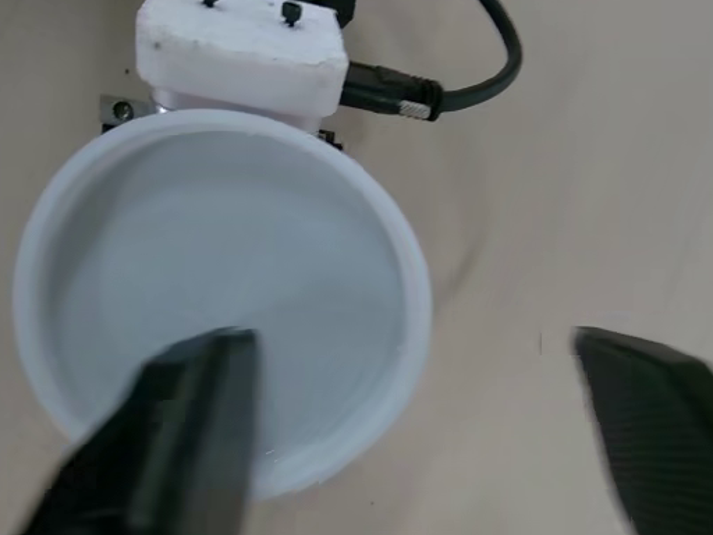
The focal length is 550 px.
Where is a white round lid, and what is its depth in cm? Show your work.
Location: (219, 290)
Endpoints: (24, 236), (425, 357)
Size in pixels = sqrt((425 - 24)**2 + (357 - 236)**2) = 419 px
Actual size ~ 7.3 cm
Distance = focal length * actual size / size in pixels = 550 * 7.3 / 419 = 9.6 cm
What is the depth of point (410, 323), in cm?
10.3
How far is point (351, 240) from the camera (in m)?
0.104
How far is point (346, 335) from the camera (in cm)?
10.6
